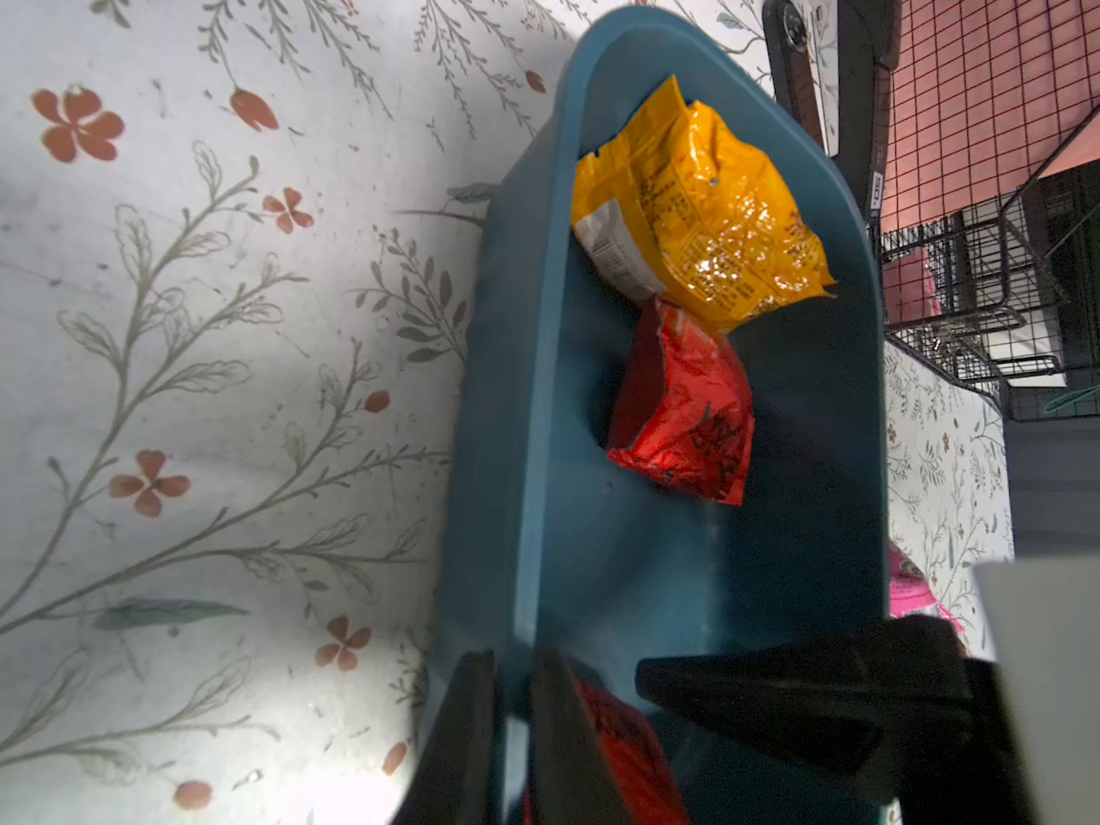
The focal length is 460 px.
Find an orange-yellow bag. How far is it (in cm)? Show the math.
Position in the image: (690, 225)
Edge pixels: (613, 140), (770, 309)
Apparent size = √((770 − 613)² + (309 − 140)²) = 231 px
True size ≈ 8.2 cm
Depth = focal length × true size ÷ apparent size = 460 × 8.2 ÷ 231 = 16.3 cm
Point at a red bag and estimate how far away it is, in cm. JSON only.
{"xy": [680, 425], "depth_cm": 16.1}
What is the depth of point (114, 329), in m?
0.105
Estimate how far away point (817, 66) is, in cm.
30.6
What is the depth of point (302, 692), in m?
0.120
